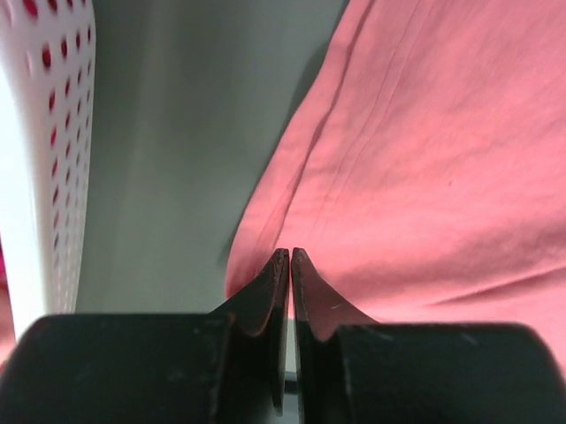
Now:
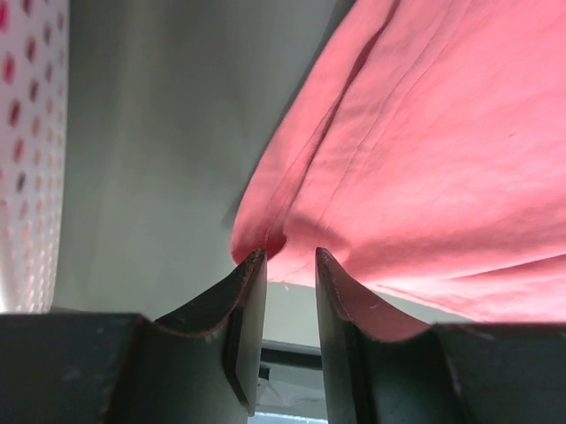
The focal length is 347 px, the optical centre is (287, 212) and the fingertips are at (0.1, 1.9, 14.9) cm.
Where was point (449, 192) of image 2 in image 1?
[407, 231]
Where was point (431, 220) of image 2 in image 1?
[396, 256]
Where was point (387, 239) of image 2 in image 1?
[360, 274]
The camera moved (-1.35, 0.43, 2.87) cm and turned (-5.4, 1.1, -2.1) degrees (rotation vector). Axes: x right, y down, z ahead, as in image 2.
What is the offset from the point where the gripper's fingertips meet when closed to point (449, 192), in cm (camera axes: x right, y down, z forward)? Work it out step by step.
Match in image 1: (407, 231)
Lens distortion: small
Corrected for the turn = (407, 231) rotated by (5.4, -1.1, 2.1) degrees = (399, 202)
Disparity in x = 399 - 449 = -50 px
Pixels from centre = 399 - 287 = 112 px
Depth = (focal length × move right - pixels from centre × move ahead) / disparity = (347 × (-1.35) - 112 × 2.87) / (-50) = (-468.45 - 321.44) / (-50) = -789.89 / (-50) = 15.8 cm
Right of the camera = (x - centre x) × depth / focal length = (449 - 287) × 15.8 / 347 = 7.4 cm
Down from the camera = (y - centre y) × depth / focal length = (192 - 212) × 15.8 / 347 = -0.9 cm
Offset = (right, down, depth) - fingertips = (7.4, -0.9, 15.8) - (0.1, 1.9, 14.9) = (7.3, -2.8, 0.9) cm
Between the fingers? no
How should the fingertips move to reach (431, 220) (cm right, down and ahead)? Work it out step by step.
Match in image 1: (396, 256)
Lens distortion: small
Corrected for the turn = (396, 256) rotated by (5.4, -1.1, 2.1) degrees = (387, 227)
Disparity in x = 387 - 431 = -44 px
Pixels from centre = 387 - 287 = 100 px
Depth = (focal length × move right - pixels from centre × move ahead) / disparity = (347 × (-1.35) - 100 × 2.87) / (-44) = (-468.45 - 287) / (-44) = -755.45 / (-44) = 17.2 cm
Right of the camera = (x - centre x) × depth / focal length = (431 - 287) × 17.2 / 347 = 7.1 cm
Down from the camera = (y - centre y) × depth / focal length = (220 - 212) × 17.2 / 347 = 0.4 cm
Offset = (right, down, depth) - fingertips = (7.1, 0.4, 17.2) - (0.1, 1.9, 14.9) = (7.0, -1.5, 2.3) cm
Between the fingers? no
